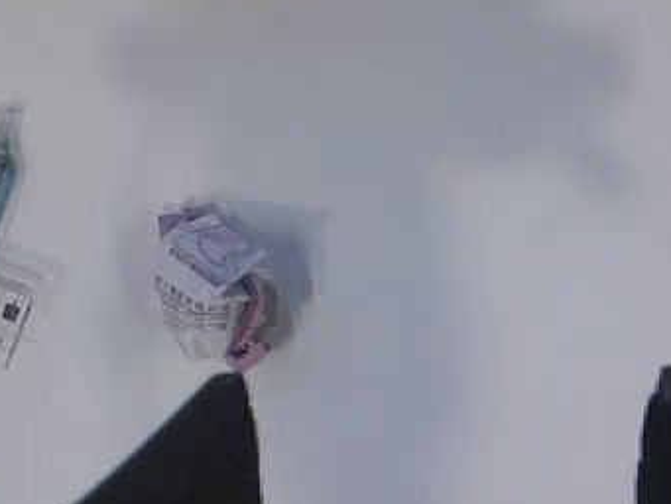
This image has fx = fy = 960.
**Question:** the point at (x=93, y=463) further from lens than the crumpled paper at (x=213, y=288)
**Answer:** Yep.

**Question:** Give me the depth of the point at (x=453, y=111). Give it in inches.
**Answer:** About 12.5 inches.

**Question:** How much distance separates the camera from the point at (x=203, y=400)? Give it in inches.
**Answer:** Close to 4.4 inches.

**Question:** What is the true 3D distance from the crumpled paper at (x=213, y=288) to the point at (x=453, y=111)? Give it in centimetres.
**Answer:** It comes to 9.7 centimetres.

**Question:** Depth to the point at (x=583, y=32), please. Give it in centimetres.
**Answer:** It's roughly 30.6 centimetres from the lens.

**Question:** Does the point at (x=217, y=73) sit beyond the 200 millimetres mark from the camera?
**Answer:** Yep.

